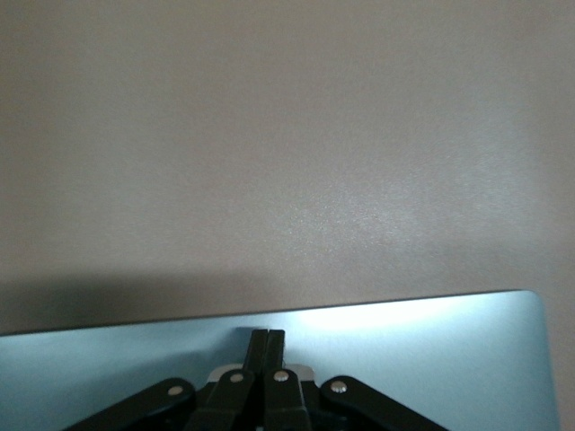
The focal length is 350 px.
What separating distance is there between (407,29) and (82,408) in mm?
280

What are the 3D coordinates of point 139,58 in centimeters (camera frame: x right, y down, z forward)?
(-8.5, -9.1, 19.5)

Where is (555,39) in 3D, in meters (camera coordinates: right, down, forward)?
(0.178, -0.121, 0.233)

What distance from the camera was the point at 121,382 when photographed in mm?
170

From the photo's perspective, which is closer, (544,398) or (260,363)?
(260,363)

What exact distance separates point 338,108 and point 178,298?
0.141 m

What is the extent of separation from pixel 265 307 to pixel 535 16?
0.260 metres

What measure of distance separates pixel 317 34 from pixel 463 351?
20.5 cm

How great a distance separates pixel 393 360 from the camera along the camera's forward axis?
0.624 ft

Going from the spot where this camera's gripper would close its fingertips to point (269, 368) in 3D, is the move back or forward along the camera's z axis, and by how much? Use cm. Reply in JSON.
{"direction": "back", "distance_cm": 3.8}

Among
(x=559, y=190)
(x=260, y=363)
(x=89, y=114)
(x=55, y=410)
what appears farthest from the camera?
(x=559, y=190)

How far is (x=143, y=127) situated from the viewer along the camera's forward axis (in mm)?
191

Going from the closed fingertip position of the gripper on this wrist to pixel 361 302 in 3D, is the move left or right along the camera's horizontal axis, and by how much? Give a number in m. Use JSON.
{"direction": "right", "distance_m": 0.051}

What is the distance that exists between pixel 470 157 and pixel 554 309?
10.6cm

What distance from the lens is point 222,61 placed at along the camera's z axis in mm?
201

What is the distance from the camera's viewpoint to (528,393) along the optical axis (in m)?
0.198

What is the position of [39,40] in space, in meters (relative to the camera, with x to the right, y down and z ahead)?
(-0.137, -0.098, 0.189)

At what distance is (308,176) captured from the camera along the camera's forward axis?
7.89 inches

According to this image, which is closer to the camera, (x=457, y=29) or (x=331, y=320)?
(x=331, y=320)

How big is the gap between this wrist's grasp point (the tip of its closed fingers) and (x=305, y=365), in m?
0.030

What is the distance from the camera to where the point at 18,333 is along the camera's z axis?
6.64 inches

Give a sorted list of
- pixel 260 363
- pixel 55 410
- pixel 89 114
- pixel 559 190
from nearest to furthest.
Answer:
pixel 260 363 < pixel 55 410 < pixel 89 114 < pixel 559 190

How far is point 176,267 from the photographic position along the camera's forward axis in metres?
0.185

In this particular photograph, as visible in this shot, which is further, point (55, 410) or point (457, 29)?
point (457, 29)

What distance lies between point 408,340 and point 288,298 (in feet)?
0.232

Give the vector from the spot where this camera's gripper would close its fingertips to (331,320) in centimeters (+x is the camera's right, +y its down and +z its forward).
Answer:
(3.3, -0.8, 2.4)

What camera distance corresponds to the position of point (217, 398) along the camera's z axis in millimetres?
104
